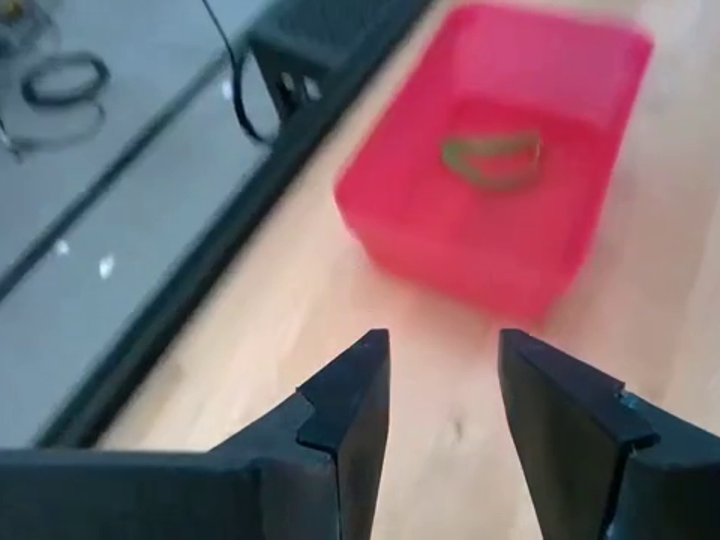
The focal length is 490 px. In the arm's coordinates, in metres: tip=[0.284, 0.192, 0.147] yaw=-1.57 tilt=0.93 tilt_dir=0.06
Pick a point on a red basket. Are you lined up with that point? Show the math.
Red basket: pixel (525, 72)
Going straight down, the gripper lands at: (450, 484)
Gap right in the image ≈ 0.067 m
Gap up in the image ≈ 0.256 m
Image right, in the arm's axes = (cos(yaw), sin(yaw)) = (cos(-1.57), sin(-1.57)) = (0.001, -1.000)
Image up, in the arm's axes = (-sin(yaw), cos(yaw)) = (1.000, 0.001)
Move = gap right · image right + gap up · image up = 0.067 · (0.001, -1.000) + 0.256 · (1.000, 0.001) = (0.256, -0.067) m
New position = tip + move = (0.284, 0.192) + (0.256, -0.067) = (0.540, 0.125) m
Length of the move = √(0.256² + (-0.067)²) = 0.265 m
Lined up (within 0.02 m)? 0.265 ≥ 0.02, so no
